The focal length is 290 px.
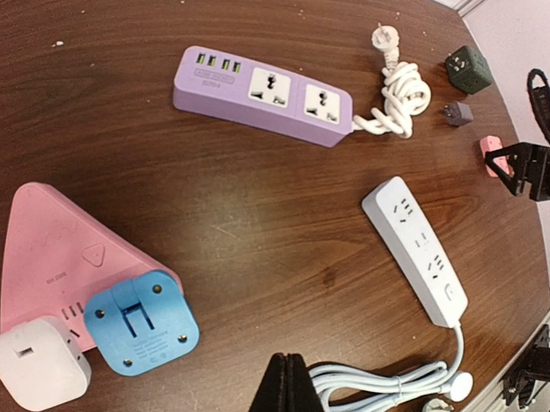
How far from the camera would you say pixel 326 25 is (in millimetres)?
319

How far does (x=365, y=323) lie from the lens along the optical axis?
0.830 ft

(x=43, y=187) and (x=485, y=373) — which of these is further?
(x=485, y=373)

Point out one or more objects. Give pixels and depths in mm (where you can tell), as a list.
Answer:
- coiled white cord [397, 93]
- purple power strip [263, 94]: 231 mm
- white power strip [416, 251]: 255 mm
- blue plug [141, 321]: 154 mm
- white plug [40, 363]
- pink triangular socket [50, 248]: 147 mm

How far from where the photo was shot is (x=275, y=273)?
0.236m

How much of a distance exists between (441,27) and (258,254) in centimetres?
54.9

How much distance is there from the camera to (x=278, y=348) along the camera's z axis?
8.78 inches

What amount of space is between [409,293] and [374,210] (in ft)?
0.332

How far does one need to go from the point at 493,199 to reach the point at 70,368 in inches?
20.97

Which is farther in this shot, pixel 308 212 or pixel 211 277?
pixel 308 212

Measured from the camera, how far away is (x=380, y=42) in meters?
0.303

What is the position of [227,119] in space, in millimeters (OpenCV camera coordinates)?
(-42, -76, 249)

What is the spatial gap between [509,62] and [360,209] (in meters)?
0.571

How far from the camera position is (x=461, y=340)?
265 millimetres

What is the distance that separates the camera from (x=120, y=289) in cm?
15.3

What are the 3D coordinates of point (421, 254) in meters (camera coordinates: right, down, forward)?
(0.141, 0.047, 0.256)

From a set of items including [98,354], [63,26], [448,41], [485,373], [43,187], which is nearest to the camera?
[43,187]

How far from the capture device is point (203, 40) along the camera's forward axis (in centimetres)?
25.9
